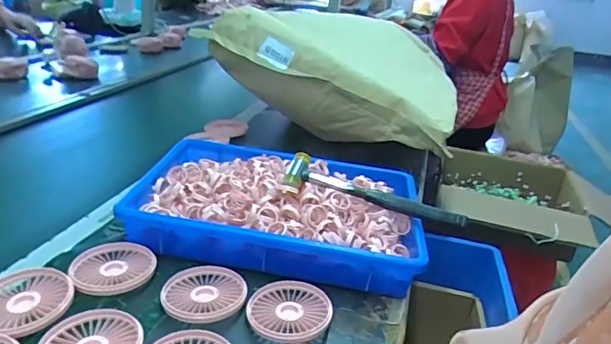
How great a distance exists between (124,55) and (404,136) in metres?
1.141

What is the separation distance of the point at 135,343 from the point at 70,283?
0.109 m

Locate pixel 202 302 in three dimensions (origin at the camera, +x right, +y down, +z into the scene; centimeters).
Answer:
(-10.9, 13.7, 49.3)

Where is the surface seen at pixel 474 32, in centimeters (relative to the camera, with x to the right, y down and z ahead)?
(58.7, -48.5, 162.9)

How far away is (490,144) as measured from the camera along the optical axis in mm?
1836

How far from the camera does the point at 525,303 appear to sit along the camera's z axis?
3.616 feet

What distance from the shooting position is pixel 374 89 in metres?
0.762

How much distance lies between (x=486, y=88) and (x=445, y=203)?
76.7 centimetres

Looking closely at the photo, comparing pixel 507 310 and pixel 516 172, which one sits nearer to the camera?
pixel 507 310

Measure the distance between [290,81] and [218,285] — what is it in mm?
409

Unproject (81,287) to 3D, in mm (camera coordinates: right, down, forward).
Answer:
(-229, 118, 477)

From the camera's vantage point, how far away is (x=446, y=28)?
157.4 centimetres

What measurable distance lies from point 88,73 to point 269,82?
0.636m

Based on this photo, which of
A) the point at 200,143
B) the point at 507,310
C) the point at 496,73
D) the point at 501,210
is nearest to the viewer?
the point at 200,143

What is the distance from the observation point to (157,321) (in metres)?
0.472

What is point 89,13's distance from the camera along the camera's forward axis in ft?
5.686

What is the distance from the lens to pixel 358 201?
1.974ft

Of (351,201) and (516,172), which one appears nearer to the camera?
(351,201)

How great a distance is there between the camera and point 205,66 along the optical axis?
1.547 m

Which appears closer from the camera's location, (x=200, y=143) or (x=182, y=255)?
(x=182, y=255)

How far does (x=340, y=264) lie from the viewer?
524 millimetres

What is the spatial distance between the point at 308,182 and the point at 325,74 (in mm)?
258

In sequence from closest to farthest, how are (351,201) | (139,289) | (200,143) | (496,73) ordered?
(139,289) → (351,201) → (200,143) → (496,73)
